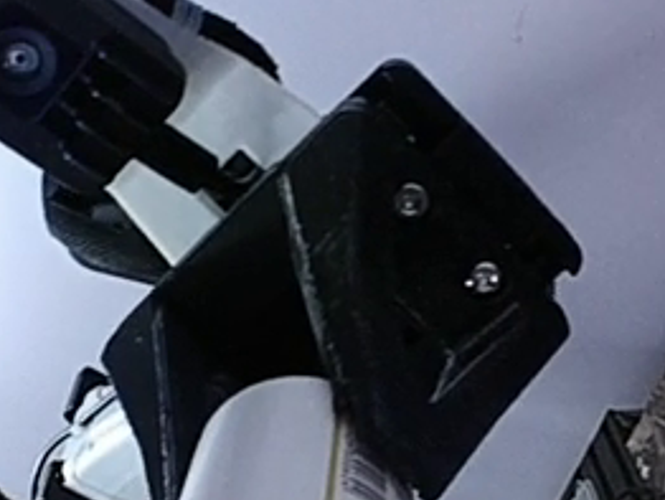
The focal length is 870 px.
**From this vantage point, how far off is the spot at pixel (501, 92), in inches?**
Its depth is about 26.3 in.

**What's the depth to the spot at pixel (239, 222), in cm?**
18.0 cm from the camera.

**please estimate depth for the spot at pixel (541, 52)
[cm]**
The spot at pixel (541, 52) sits about 65.6 cm away.

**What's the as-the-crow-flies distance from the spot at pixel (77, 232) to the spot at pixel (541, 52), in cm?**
Roughly 48.1 cm.

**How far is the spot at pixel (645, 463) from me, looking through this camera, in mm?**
Maybe 691 mm.

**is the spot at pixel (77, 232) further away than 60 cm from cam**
no

